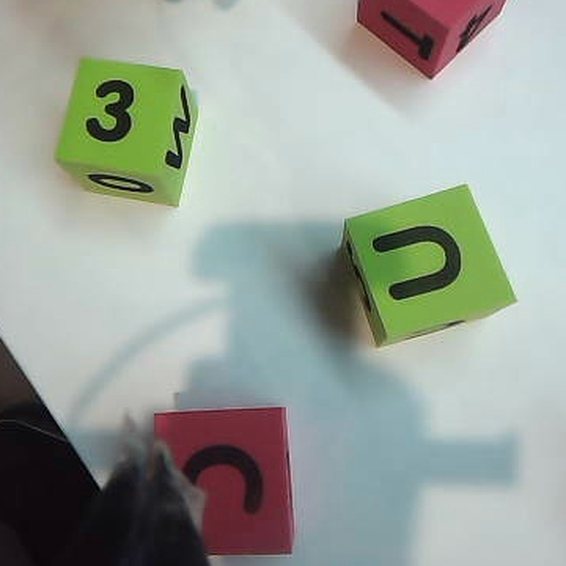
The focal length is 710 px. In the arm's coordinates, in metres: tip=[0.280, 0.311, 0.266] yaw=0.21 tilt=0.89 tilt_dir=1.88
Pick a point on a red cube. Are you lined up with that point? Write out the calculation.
Red cube: at (230, 452)
Going straight down, the gripper lands at: (251, 453)
Error right in the picture ≈ -0.008 m
Error up in the picture ≈ 0.001 m
Picture right, in the arm's axes = (cos(yaw), sin(yaw)) = (cos(0.21), sin(0.21)) = (0.978, 0.208)
Picture up, in the arm's axes = (-sin(yaw), cos(yaw)) = (-0.208, 0.978)
Move = error right × picture right + error up × picture up = -0.008 × (0.978, 0.208) + 0.001 × (-0.208, 0.978) = (-0.008, -0.001) m
Goal = tip + move = (0.280, 0.311) + (-0.008, -0.001) = (0.272, 0.310) m
Length of the move = √((-0.008)² + (-0.001)²) = 0.008 m
Lined up (within 0.02 m)? 0.008 < 0.02, so yes
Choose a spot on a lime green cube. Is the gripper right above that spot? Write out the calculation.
Lime green cube: at (126, 142)
Going straight down, the gripper lands at: (251, 453)
Error right in the picture ≈ -0.055 m
Error up in the picture ≈ 0.128 m
Picture right, in the arm's axes = (cos(yaw), sin(yaw)) = (cos(0.21), sin(0.21)) = (0.978, 0.208)
Picture up, in the arm's axes = (-sin(yaw), cos(yaw)) = (-0.208, 0.978)
Move = error right × picture right + error up × picture up = -0.055 × (0.978, 0.208) + 0.128 × (-0.208, 0.978) = (-0.080, 0.114) m
Goal = tip + move = (0.280, 0.311) + (-0.080, 0.114) = (0.200, 0.425) m
Length of the move = √((-0.080)² + 0.114²) = 0.139 m
Lined up (within 0.02 m)? 0.139 ≥ 0.02, so no
